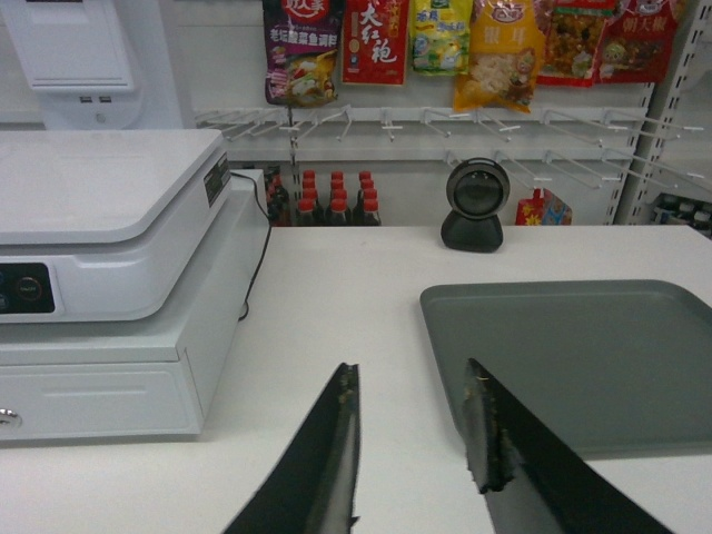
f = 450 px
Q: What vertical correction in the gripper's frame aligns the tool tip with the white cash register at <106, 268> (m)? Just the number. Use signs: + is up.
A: -0.078
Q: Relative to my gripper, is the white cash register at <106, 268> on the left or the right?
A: left
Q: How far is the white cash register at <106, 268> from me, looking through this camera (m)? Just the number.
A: 0.299
